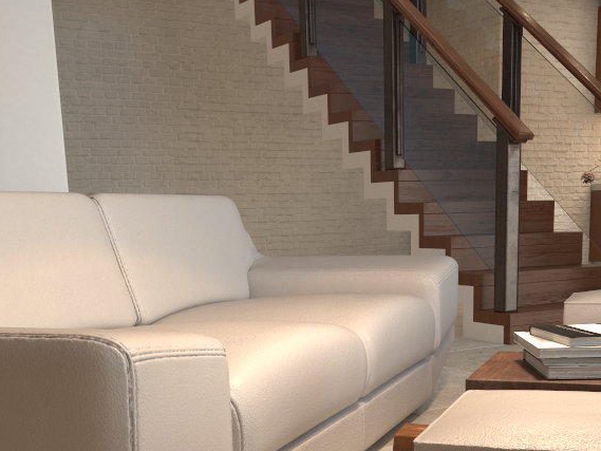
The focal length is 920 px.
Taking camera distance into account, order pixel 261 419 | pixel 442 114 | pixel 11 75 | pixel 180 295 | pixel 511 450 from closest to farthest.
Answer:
pixel 511 450
pixel 261 419
pixel 180 295
pixel 11 75
pixel 442 114

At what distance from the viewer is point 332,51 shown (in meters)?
6.28

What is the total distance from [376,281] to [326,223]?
7327mm

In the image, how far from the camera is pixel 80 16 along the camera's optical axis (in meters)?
9.28

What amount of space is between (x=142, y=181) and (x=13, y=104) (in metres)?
6.35

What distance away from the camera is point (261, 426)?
1735 millimetres

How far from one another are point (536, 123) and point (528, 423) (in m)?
4.98

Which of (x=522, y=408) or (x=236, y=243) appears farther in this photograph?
(x=236, y=243)

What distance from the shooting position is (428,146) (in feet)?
17.6

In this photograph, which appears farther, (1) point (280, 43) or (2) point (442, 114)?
(1) point (280, 43)

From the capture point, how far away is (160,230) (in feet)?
9.54

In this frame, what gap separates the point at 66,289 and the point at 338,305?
2.43 feet

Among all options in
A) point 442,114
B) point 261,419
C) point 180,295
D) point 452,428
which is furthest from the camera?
point 442,114

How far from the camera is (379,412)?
2557 mm

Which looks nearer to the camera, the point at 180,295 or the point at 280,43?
the point at 180,295

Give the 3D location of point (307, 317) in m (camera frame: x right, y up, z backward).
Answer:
(0.02, -0.25, -2.52)

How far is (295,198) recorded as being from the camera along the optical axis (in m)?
10.3

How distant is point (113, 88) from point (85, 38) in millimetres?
485

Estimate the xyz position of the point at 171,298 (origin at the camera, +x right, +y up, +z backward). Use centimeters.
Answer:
(-39, -22, -282)

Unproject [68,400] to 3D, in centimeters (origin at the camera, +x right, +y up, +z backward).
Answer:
(-34, -26, -135)

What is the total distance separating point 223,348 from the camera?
1.65 meters

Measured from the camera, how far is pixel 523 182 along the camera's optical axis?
602 centimetres

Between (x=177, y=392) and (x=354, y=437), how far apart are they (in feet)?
3.22
